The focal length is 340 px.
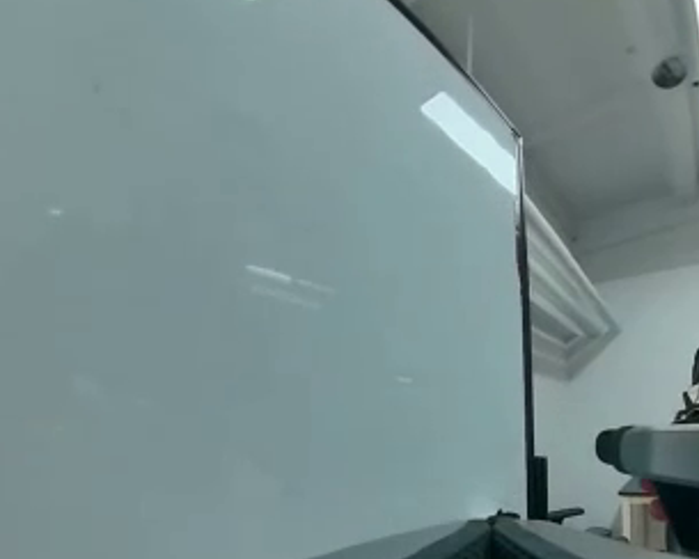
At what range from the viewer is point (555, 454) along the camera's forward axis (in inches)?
95.19

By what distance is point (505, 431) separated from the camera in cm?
36.5

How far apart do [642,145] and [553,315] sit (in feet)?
5.57

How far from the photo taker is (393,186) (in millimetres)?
359

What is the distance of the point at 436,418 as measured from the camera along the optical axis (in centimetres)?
30.9

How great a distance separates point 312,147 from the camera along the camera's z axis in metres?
0.31

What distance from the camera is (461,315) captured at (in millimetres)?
373

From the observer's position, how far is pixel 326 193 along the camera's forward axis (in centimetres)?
30.6

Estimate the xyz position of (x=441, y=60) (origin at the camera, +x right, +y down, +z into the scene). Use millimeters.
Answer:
(110, -332, 490)

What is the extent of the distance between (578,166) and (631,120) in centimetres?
64.1

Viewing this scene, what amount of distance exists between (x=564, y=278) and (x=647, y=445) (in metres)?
2.03

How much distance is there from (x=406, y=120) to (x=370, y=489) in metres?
0.38

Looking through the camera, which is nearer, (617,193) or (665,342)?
(665,342)

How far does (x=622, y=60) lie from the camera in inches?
67.12

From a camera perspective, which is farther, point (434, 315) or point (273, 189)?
point (434, 315)

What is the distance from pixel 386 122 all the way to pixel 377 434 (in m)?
0.31

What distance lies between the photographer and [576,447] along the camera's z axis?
8.029 ft

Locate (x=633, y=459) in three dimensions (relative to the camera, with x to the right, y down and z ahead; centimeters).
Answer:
(12.5, 8.0, 10.5)

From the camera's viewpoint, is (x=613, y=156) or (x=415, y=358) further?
(x=613, y=156)

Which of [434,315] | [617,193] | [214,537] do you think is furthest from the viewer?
[617,193]

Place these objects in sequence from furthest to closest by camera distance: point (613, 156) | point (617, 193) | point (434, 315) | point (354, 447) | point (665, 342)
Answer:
point (617, 193)
point (613, 156)
point (665, 342)
point (434, 315)
point (354, 447)

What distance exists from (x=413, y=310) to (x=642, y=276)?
343.9cm

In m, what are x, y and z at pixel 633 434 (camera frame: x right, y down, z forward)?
(0.127, 0.069, 0.110)
